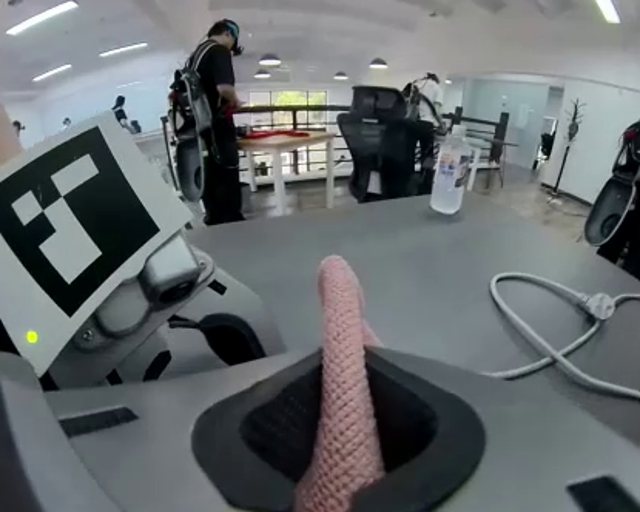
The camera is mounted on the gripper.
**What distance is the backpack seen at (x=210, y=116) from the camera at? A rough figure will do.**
Estimated at 121cm.

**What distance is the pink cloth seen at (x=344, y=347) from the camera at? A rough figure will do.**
Estimated at 9cm.

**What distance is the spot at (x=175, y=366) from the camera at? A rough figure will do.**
Estimated at 21cm.

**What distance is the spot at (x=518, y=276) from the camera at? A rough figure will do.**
Estimated at 29cm.

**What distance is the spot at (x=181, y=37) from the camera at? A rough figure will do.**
Estimated at 297cm.

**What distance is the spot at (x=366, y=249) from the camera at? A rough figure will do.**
Estimated at 38cm.

